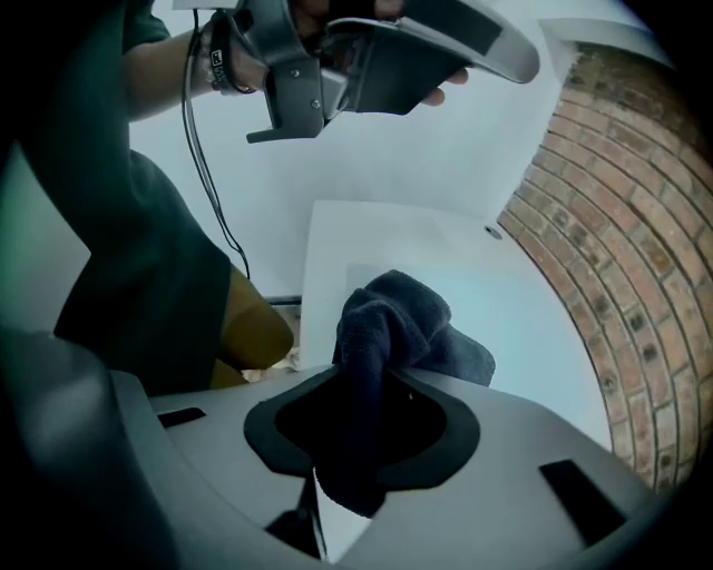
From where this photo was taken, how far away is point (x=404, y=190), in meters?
approximately 0.420m
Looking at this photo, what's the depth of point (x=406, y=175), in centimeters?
approximately 39.0cm
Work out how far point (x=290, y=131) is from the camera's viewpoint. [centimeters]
approximately 8.6cm
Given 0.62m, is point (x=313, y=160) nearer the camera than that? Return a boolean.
true
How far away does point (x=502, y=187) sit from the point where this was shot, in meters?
approximately 0.395m
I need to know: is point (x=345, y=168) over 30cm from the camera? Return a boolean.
true
